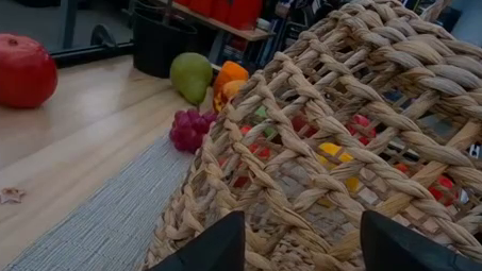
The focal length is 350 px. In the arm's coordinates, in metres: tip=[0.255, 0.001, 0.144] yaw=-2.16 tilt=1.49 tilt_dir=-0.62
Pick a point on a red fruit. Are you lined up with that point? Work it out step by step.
Red fruit: at (14, 65)
Spot straight below the gripper: below the picture
Offset right in the picture ≈ -0.279 m
Offset up in the picture ≈ 0.291 m
Picture right, in the arm's axes = (cos(yaw), sin(yaw)) = (cos(-2.16), sin(-2.16)) = (-0.556, -0.831)
Picture up, in the arm's axes = (-sin(yaw), cos(yaw)) = (0.831, -0.556)
Move = offset right × picture right + offset up × picture up = -0.279 × (-0.556, -0.831) + 0.291 × (0.831, -0.556) = (0.397, 0.070) m
Goal = tip + move = (0.255, 0.001) + (0.397, 0.070) = (0.652, 0.071) m
Distance to move = √(0.397² + 0.070²) = 0.403 m
Lined up (within 0.02 m)? 0.403 ≥ 0.02, so no
